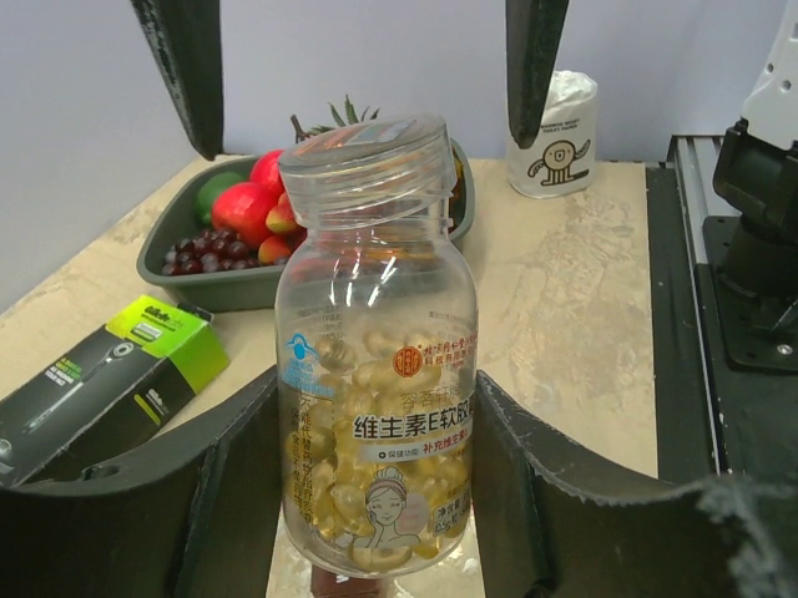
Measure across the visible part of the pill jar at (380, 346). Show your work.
True size: about 4.7 cm
Edge pixels: (276, 351), (477, 342)
Size in the image = sqrt((477 - 276)^2 + (351 - 342)^2) = 201 px
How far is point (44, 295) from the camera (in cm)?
58.4
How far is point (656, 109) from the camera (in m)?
0.621
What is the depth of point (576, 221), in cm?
54.1
